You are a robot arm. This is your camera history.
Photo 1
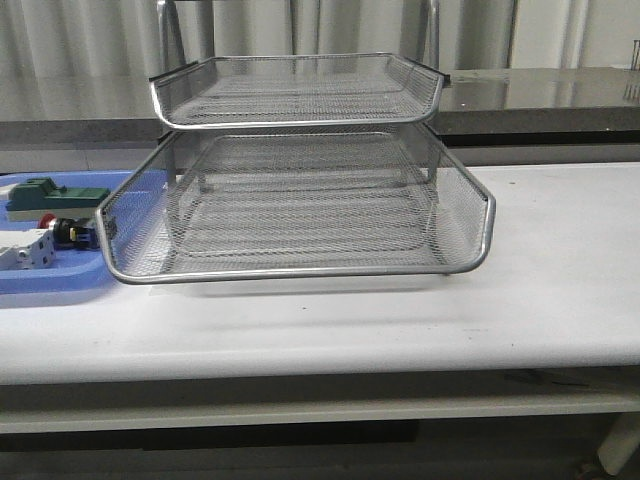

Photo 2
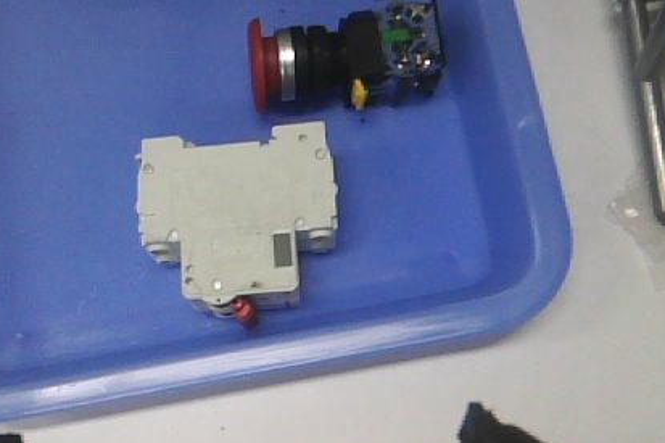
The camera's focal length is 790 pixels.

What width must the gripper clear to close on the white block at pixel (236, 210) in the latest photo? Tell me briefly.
Best guess: 7.6 cm.
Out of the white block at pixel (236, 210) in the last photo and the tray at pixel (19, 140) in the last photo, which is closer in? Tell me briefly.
The nearer one is the white block.
